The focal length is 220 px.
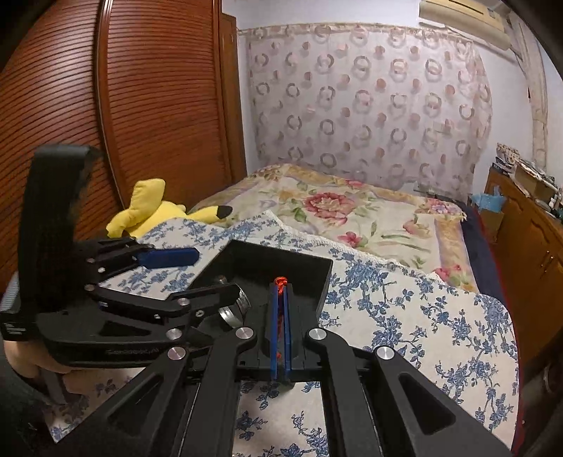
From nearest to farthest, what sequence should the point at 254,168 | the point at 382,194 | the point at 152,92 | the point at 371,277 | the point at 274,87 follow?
the point at 371,277, the point at 152,92, the point at 382,194, the point at 274,87, the point at 254,168

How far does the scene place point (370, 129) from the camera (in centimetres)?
159.8

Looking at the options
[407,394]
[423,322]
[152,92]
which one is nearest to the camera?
[407,394]

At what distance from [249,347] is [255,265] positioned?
0.198 metres

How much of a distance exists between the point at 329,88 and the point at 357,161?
72.5cm

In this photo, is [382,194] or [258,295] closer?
[258,295]

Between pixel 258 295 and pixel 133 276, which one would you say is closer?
pixel 258 295

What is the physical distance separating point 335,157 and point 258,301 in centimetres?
190.4

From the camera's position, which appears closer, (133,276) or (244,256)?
(244,256)

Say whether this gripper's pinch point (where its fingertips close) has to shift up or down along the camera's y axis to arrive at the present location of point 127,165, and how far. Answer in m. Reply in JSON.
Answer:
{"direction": "up", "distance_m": 0.327}

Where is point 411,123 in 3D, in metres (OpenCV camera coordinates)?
(1.098, -0.954, 1.396)

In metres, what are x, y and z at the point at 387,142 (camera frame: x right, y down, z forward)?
(0.933, -0.823, 1.590)

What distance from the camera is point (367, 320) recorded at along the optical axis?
221mm

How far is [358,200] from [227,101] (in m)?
0.949

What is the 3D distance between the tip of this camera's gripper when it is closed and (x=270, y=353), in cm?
5.8

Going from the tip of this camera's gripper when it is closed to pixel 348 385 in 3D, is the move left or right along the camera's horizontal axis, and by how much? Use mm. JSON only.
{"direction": "right", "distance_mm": 19}

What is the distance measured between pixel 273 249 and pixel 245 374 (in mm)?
187

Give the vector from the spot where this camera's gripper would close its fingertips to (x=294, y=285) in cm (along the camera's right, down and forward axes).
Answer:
(1.6, 2.3, 13.1)

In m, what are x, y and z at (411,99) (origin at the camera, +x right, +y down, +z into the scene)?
(1.084, -1.139, 1.272)

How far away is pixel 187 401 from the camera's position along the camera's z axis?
5.3 centimetres

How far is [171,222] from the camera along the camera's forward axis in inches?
16.94

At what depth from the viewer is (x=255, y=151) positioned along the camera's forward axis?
221.9 centimetres

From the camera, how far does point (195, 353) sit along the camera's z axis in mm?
70

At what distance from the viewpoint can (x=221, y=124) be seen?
3.693ft

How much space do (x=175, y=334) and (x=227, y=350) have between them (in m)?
0.038

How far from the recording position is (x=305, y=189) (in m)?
1.214

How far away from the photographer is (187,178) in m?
1.019
